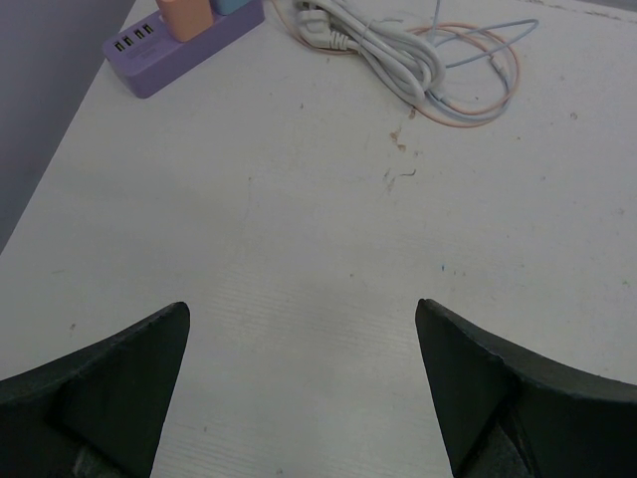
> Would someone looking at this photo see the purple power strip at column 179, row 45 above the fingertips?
Yes
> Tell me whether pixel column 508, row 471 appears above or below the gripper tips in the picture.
Below
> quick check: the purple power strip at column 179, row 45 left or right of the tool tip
Left
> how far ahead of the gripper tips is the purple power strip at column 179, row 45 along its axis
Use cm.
Approximately 29.0 centimetres
